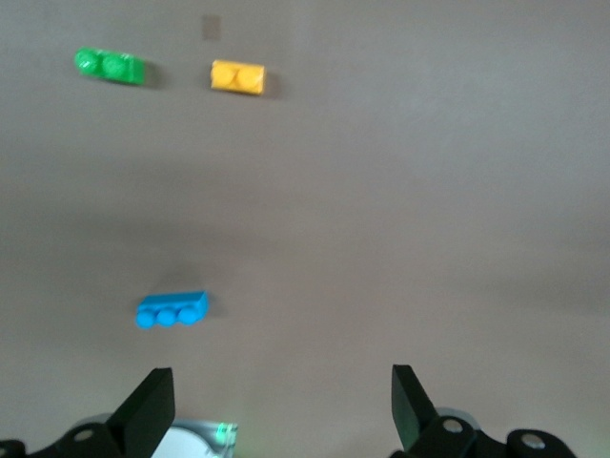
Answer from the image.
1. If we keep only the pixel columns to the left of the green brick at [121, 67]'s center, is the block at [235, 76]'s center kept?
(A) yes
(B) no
B
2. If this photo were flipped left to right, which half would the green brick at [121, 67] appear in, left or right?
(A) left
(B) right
B
